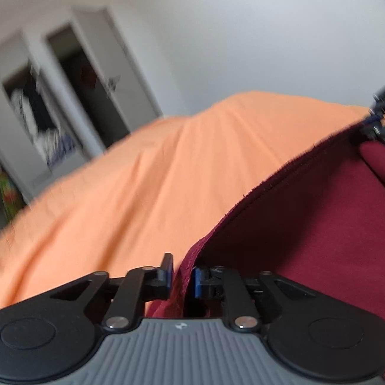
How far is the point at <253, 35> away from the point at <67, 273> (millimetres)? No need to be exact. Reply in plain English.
About 1977 mm, straight-line.

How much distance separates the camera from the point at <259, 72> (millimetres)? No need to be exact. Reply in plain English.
I'd estimate 1704 mm.

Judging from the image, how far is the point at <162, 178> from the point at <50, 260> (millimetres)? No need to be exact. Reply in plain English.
Looks like 294 mm.

